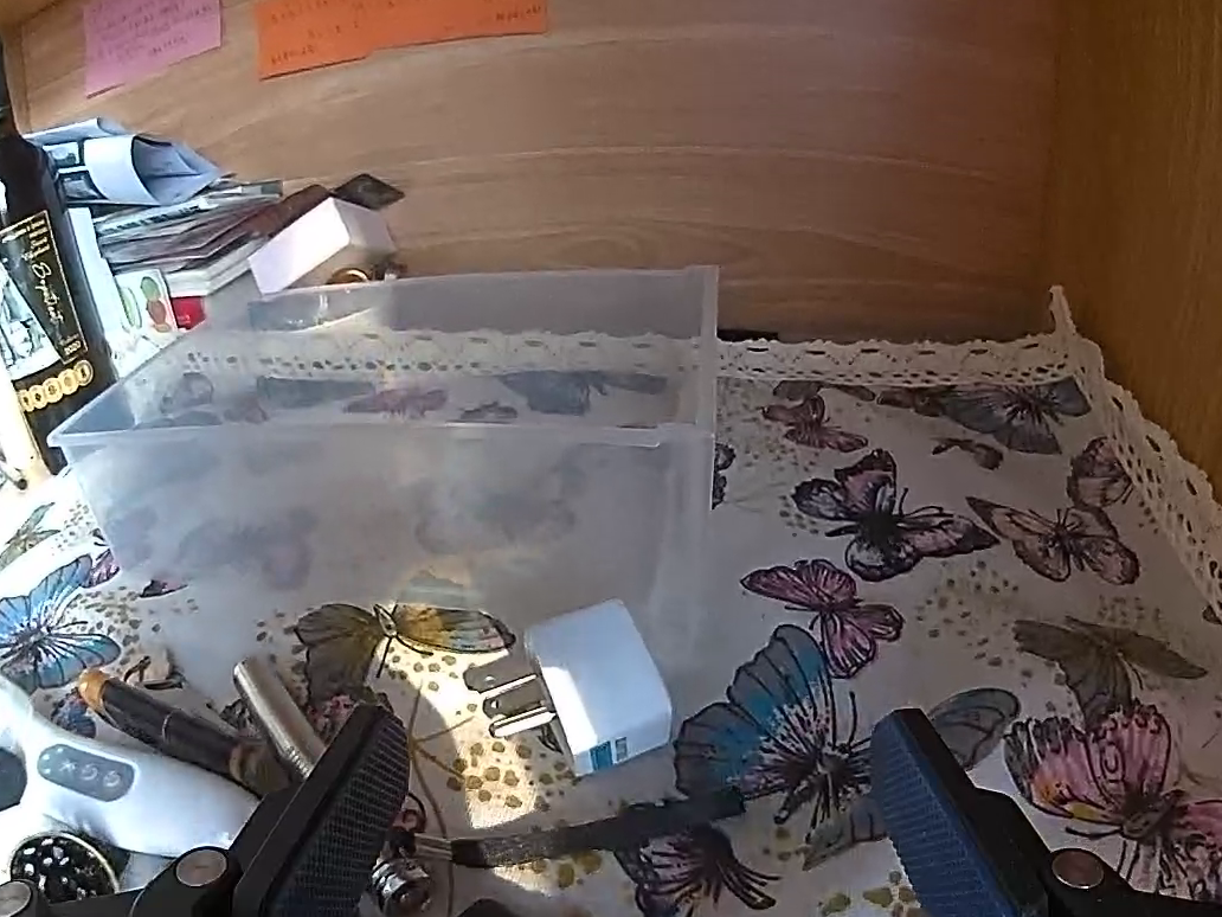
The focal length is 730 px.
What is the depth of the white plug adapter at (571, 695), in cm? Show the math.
Actual size: about 4.2 cm
Endpoints: (536, 625), (607, 767)
Apparent size = sqrt((607 - 536)^2 + (767 - 625)^2) = 159 px
Depth = focal length * actual size / apparent size = 730 * 4.2 / 159 = 19.3 cm
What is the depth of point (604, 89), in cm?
38.3
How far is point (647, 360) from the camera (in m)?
0.40
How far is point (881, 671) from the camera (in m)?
0.22
